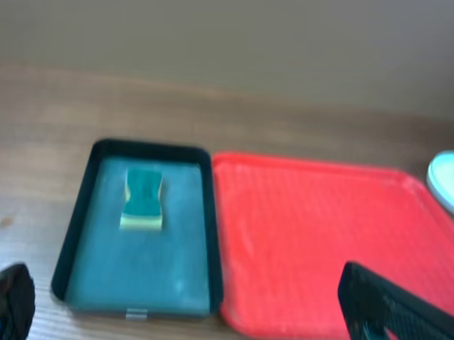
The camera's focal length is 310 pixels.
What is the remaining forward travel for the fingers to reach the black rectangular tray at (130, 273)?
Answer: 21.0 centimeters
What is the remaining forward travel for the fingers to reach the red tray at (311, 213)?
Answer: 33.3 centimeters
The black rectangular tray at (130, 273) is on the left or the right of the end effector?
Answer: Left
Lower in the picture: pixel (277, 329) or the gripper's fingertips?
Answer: Pixel (277, 329)
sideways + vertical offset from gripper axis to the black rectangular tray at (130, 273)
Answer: Left 6.8 centimeters, down 20.6 centimeters
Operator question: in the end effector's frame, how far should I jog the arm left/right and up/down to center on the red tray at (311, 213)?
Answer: Right 19.7 centimeters, down 20.2 centimeters
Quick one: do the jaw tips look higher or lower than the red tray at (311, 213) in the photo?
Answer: Lower
